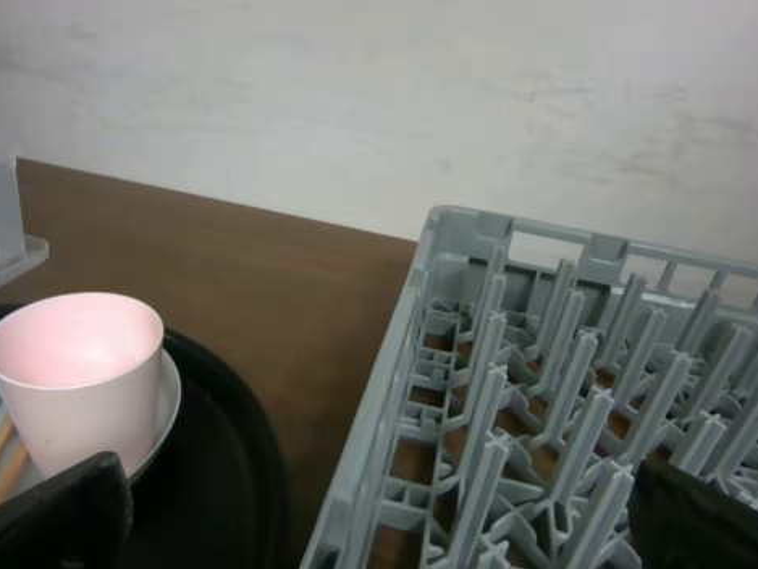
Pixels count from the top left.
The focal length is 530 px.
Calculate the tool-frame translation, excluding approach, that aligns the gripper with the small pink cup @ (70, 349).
Left: 16.4 centimeters / down: 7.3 centimeters.

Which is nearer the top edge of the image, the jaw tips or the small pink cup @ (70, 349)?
The small pink cup @ (70, 349).

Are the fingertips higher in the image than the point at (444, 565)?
Yes.

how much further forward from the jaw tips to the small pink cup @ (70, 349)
~16.6 centimeters.

